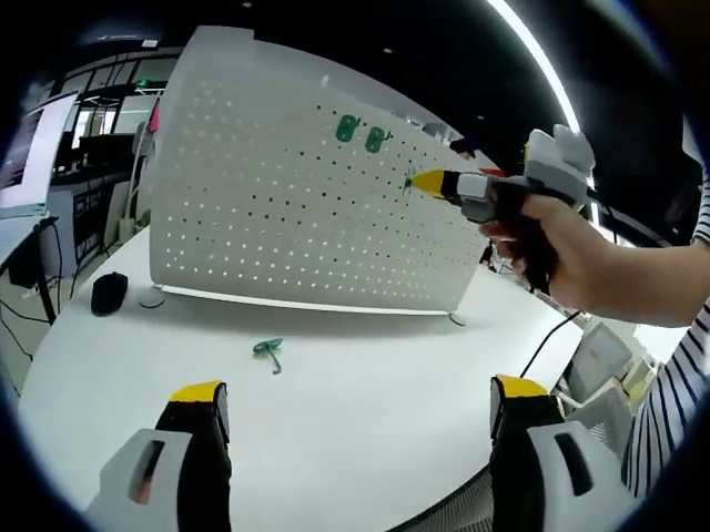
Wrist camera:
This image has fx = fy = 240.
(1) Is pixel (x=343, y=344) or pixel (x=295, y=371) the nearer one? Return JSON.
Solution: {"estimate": "pixel (x=295, y=371)"}
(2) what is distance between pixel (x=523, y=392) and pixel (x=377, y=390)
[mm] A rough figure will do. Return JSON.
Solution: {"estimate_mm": 242}
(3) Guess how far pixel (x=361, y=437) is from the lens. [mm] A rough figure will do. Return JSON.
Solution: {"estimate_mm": 212}
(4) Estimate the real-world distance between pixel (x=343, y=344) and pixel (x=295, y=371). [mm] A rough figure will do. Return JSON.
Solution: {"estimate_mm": 104}
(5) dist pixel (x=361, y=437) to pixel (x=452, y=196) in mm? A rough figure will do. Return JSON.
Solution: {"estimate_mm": 268}
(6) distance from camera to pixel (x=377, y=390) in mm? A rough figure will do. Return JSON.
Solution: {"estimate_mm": 289}
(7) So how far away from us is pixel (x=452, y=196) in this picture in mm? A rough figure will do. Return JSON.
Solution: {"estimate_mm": 204}
